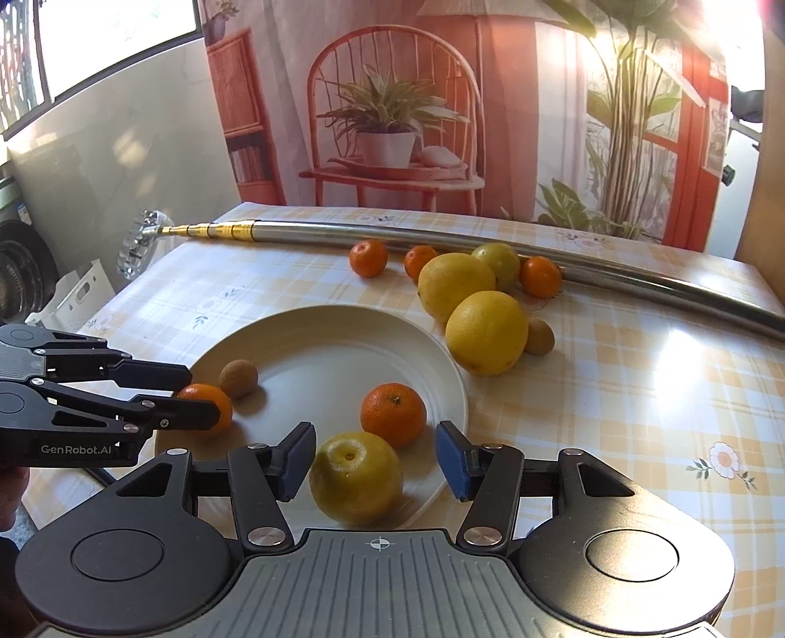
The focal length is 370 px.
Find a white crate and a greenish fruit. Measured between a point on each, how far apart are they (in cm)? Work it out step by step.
White crate: at (74, 300), depth ≈ 85.6 cm
Greenish fruit: at (498, 263), depth ≈ 29.1 cm
Gap in the image plane ≈ 105.5 cm
Depth gap = 85.6 - 29.1 = 56.5 cm
Total distance = √(gap in the image plane² + depth gap²) = √(105.5² + 56.5²) = 119.7 cm
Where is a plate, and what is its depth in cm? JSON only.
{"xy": [334, 354], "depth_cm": 27.3}
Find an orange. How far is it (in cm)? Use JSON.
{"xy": [225, 408], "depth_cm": 21.9}
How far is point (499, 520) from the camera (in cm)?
6.2
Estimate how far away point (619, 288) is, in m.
0.288
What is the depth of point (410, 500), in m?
0.172
